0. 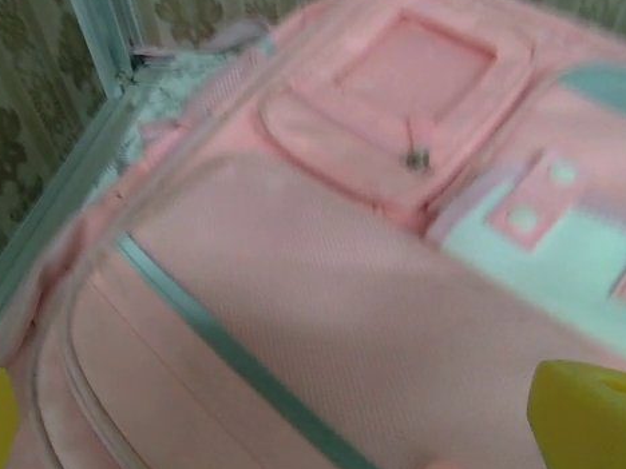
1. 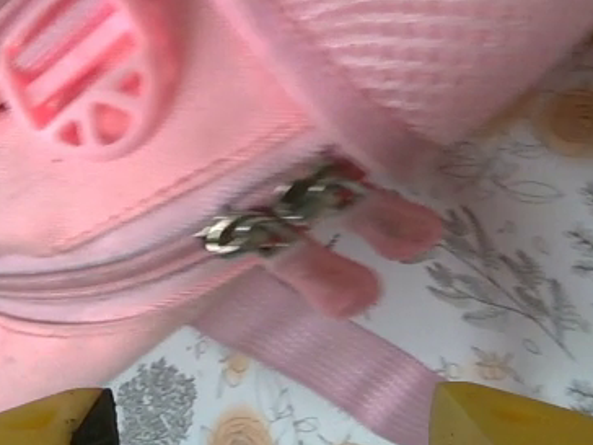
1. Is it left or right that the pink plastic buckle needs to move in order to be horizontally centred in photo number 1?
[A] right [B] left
[A]
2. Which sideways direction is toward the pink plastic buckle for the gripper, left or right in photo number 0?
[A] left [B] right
[B]
